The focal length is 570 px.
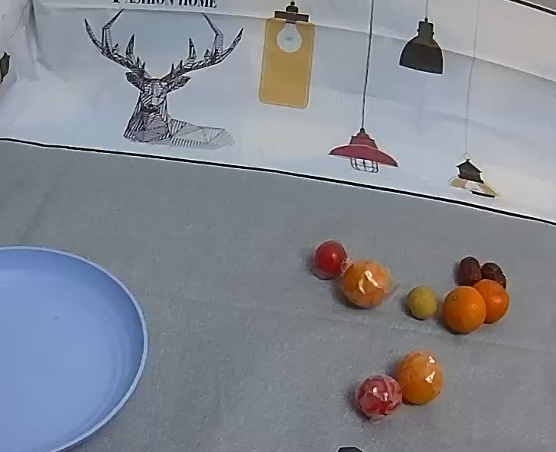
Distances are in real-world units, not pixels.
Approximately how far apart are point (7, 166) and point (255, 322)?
32.5cm

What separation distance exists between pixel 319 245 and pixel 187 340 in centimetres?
17.2

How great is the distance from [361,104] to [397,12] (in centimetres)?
12.9

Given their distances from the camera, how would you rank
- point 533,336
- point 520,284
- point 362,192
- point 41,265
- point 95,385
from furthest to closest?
point 362,192 → point 520,284 → point 533,336 → point 41,265 → point 95,385

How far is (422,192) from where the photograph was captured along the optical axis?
2.078 feet

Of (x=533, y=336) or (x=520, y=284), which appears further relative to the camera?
(x=520, y=284)

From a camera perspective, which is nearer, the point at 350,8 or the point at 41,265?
the point at 41,265

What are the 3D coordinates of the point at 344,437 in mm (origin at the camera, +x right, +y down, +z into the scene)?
(48, 136, 358)

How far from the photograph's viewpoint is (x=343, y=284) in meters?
0.467

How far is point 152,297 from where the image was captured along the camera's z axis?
1.438 feet

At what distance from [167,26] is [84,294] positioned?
405 millimetres

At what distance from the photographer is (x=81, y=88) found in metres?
0.684

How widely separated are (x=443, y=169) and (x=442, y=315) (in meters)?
0.263

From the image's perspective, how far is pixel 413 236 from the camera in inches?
22.08

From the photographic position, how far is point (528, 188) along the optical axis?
681 millimetres

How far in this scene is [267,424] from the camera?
14.01 inches

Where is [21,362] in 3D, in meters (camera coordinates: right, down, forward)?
(-0.174, 0.091, 0.354)

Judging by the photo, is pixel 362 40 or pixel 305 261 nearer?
pixel 305 261

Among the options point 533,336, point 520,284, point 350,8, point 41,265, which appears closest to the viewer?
point 41,265

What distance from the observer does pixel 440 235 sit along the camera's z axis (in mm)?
570

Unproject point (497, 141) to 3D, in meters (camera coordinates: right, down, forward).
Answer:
(0.291, -0.116, 0.710)

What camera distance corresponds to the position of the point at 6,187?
0.527m

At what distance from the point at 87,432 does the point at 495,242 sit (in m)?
0.453
